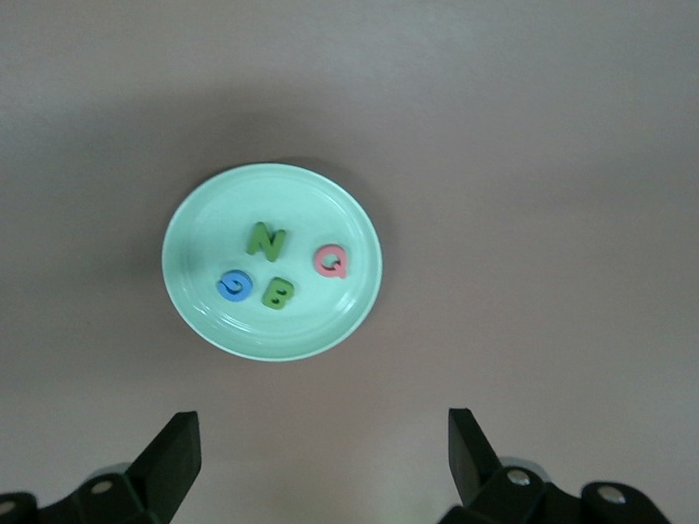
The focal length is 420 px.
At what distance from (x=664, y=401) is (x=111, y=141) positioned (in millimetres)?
690

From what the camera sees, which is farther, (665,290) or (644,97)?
(665,290)

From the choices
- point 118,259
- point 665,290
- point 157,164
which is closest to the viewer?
point 157,164

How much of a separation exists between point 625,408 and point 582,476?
123 mm

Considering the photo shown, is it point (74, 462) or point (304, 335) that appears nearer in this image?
point (304, 335)

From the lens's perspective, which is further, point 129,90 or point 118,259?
point 118,259

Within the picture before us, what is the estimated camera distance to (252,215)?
387mm

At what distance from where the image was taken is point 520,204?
0.411 metres

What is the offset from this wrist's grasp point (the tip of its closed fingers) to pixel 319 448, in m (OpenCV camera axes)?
(-0.029, 0.166, 0.352)

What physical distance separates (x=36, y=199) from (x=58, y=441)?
0.286 meters

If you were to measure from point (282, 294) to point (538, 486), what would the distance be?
33.7 centimetres

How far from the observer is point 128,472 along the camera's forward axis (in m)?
0.113

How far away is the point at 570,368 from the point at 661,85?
1.022 ft

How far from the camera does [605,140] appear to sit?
39.2 cm

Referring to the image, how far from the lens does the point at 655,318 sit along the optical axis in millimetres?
482

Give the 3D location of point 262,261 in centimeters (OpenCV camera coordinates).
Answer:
(-8.6, -0.2, 40.7)

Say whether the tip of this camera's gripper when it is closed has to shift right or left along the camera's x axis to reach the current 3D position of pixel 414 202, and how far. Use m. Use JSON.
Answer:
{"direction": "right", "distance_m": 0.070}

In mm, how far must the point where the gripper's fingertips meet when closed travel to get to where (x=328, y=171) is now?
261

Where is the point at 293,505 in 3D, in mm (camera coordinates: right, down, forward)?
(-77, 320, 553)

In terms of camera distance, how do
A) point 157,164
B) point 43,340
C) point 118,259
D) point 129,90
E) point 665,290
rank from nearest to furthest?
point 129,90
point 157,164
point 118,259
point 43,340
point 665,290

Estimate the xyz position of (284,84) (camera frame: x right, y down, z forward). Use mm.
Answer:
(-56, -149, 349)

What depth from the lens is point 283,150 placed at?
1.216 feet

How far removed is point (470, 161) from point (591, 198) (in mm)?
133

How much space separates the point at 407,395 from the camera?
49.4 cm

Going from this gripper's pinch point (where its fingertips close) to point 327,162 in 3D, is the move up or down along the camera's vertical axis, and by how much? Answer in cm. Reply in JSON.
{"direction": "up", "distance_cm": 15.1}

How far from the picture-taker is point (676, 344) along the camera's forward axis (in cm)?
50.1

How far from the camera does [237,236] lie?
39.4 centimetres
